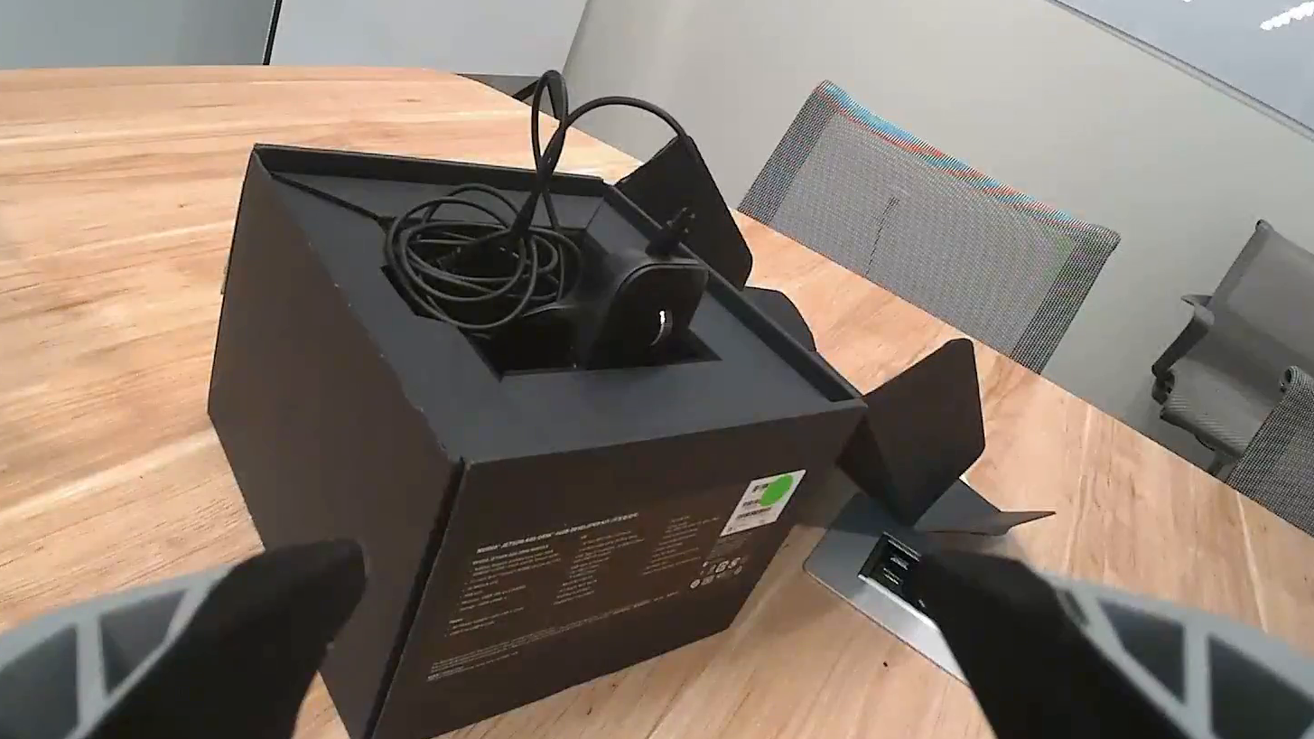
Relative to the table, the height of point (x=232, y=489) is 0 mm.
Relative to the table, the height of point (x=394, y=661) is 57 mm.
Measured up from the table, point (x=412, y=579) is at 97 mm.
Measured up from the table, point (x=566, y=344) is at 143 mm.
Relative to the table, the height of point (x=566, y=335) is 146 mm.
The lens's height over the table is 319 mm.
